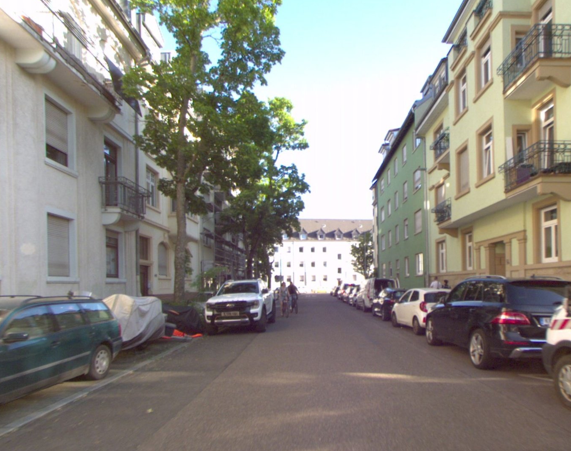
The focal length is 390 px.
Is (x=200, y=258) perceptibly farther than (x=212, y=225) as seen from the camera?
No

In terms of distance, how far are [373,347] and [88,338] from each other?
653 centimetres

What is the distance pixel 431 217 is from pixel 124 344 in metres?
20.0

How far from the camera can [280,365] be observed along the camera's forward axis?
8.00 m

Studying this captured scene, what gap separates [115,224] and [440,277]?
1652 cm

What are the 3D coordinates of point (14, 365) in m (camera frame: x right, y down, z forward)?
(-3.38, 1.80, 5.14)

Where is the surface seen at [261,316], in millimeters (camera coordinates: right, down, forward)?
(-712, 2998, 12588)

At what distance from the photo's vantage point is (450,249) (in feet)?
65.5

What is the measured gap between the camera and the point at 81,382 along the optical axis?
21.2 ft

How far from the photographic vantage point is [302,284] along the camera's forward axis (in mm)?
78430

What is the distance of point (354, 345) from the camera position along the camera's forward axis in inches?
397

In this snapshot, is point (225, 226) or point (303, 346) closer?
point (303, 346)

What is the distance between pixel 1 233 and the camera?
10.3m

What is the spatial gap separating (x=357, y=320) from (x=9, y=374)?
14.5 m

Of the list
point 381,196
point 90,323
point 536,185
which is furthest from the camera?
point 381,196

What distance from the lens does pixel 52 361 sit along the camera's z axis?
580 centimetres

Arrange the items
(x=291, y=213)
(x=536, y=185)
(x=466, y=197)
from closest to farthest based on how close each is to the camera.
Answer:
(x=536, y=185), (x=466, y=197), (x=291, y=213)

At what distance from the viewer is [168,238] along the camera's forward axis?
21197 mm

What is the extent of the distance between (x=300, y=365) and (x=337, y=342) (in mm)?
3294

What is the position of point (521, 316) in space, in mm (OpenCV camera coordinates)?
(3853, 1448, 5693)

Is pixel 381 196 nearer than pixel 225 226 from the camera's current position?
No

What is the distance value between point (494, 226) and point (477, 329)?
389 inches

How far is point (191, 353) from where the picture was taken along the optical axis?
1001 centimetres
